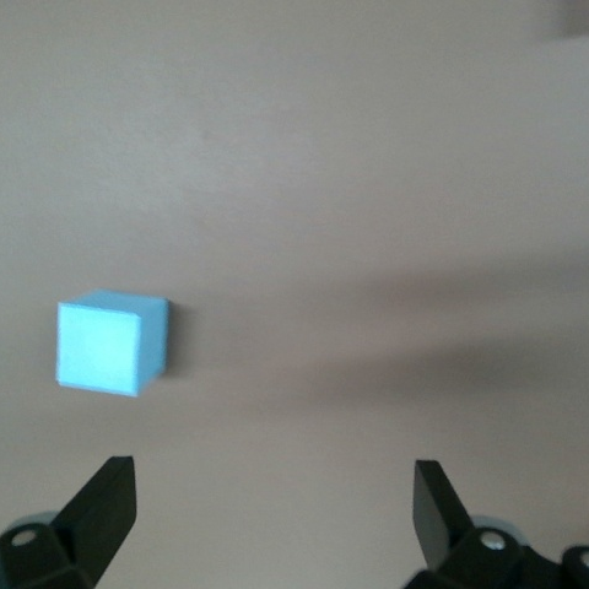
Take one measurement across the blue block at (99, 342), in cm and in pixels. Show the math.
Real span ≈ 8.4 cm
Endpoints: (56, 339), (166, 347)
Span in the image = √((166 − 56)² + (347 − 339)²) = 110 px
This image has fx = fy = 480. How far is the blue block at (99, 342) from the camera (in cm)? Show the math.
Depth = focal length × real span ÷ span in the image = 480 × 8.4 ÷ 110 = 36.7 cm
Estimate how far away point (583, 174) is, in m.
0.355
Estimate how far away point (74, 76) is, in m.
0.363
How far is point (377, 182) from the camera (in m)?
0.365
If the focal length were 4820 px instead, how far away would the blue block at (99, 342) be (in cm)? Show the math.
Depth = focal length × real span ÷ span in the image = 4820 × 8.4 ÷ 110 = 368.1 cm
